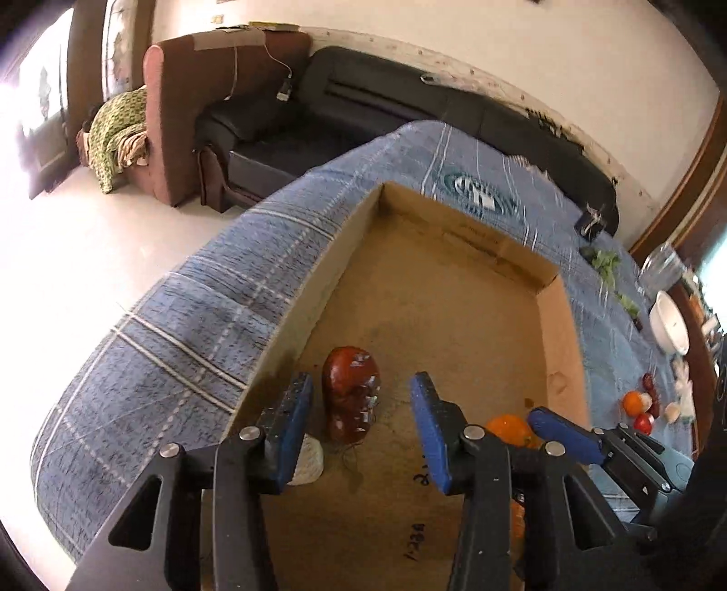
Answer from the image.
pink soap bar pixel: Pink soap bar not visible.
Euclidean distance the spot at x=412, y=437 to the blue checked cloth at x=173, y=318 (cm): 16
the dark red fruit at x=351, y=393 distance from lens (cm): 11
